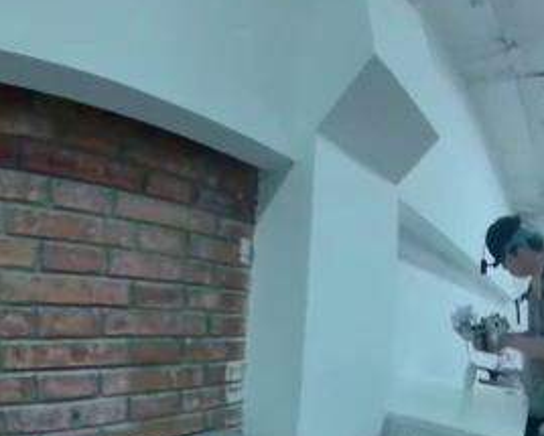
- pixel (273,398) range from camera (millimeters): 615
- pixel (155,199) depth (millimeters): 641
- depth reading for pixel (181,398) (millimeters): 574
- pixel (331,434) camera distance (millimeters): 608
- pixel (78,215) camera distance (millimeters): 525
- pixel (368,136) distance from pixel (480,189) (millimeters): 2013
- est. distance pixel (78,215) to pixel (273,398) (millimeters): 569
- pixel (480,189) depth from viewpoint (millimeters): 2268
